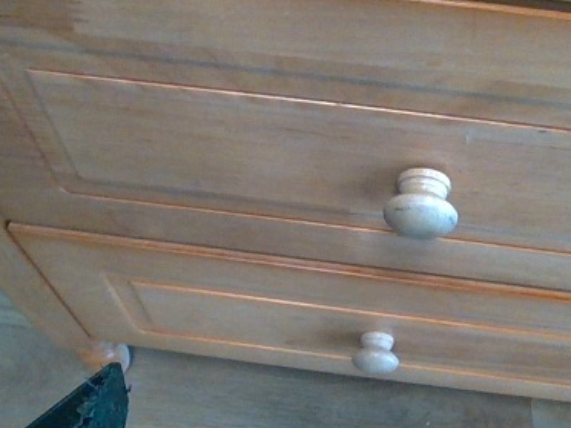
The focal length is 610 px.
Seen from the camera, the smaller knob at pixel (376, 355) lies at a depth of 33 centimetres.
Looking through the camera, the point at (238, 230) is about 27 centimetres away.
The straight-line distance between the point at (422, 310) and the smaller knob at pixel (376, 355) is 4 centimetres.
